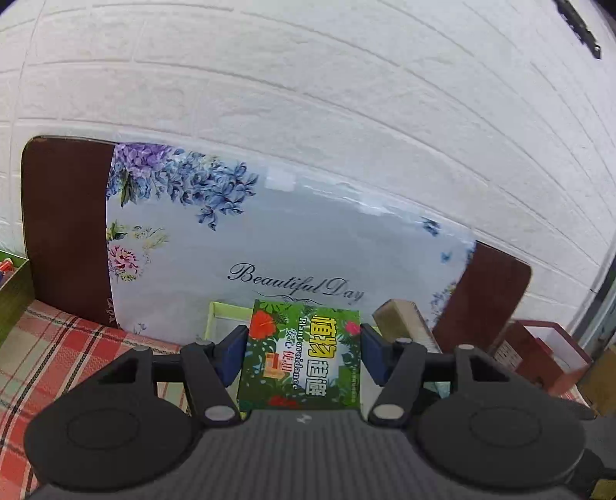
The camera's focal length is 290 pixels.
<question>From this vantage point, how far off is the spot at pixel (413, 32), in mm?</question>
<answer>239 mm</answer>
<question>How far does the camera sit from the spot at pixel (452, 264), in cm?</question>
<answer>37.2 cm</answer>
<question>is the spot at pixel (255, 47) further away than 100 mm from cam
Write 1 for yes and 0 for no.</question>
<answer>1</answer>
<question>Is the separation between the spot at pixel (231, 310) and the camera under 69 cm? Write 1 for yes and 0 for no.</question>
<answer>1</answer>
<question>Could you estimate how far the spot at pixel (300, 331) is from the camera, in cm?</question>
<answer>13.3 cm</answer>
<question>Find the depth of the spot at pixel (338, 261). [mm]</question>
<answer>339 mm</answer>
